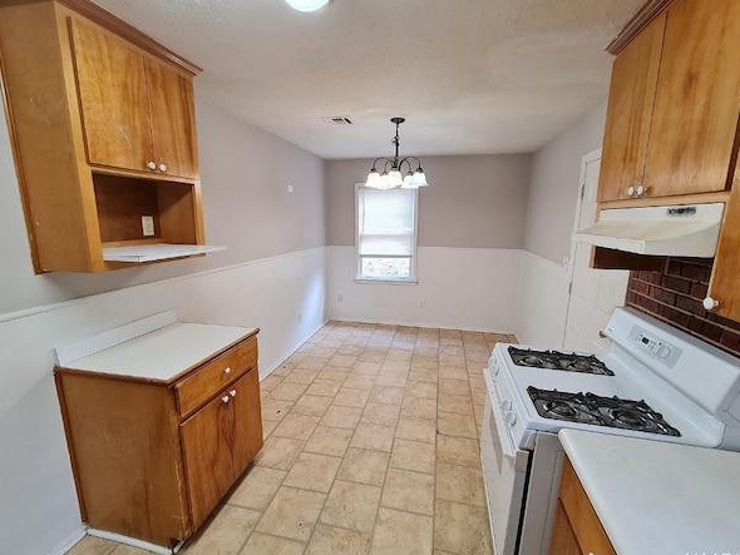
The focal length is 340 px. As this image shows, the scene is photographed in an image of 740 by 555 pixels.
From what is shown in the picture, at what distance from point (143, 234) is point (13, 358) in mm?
817

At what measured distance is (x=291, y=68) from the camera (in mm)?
1841

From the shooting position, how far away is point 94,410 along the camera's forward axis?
1560 mm

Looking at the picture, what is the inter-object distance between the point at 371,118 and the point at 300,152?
1480 millimetres

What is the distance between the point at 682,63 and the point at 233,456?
258 centimetres

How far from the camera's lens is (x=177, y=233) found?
2.01m

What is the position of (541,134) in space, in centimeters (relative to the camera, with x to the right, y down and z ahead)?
(167, -139, 325)

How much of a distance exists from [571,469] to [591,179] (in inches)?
82.8

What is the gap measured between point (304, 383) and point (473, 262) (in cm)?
277

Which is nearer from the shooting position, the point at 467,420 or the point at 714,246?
the point at 714,246

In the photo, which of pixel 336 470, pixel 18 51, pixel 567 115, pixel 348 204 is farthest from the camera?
pixel 348 204

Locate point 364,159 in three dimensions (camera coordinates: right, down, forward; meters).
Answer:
(-0.07, -1.63, 4.66)

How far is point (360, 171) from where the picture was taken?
15.5ft

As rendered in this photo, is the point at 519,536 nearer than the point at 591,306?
Yes

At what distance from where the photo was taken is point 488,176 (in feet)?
14.3

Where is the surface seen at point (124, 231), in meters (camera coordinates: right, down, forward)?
(-1.33, -0.25, 1.85)

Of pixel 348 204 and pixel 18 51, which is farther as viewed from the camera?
pixel 348 204

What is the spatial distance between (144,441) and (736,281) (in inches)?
85.8

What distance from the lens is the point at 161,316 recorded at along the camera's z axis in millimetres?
2080

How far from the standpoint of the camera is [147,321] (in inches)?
78.0

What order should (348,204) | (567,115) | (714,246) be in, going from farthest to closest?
(348,204) > (567,115) > (714,246)

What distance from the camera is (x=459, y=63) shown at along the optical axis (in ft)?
5.76

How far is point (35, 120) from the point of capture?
133 cm
